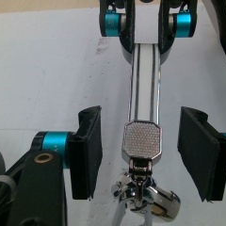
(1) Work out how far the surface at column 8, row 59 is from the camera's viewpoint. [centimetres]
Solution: 38 centimetres
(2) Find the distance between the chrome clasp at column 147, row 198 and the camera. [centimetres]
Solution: 10 centimetres
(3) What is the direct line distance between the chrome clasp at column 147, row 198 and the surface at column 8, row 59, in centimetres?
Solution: 38 centimetres
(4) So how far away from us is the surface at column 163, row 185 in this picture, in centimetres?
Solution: 22 centimetres
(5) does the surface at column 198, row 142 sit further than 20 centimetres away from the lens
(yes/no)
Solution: no
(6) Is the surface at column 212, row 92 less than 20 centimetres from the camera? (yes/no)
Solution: no
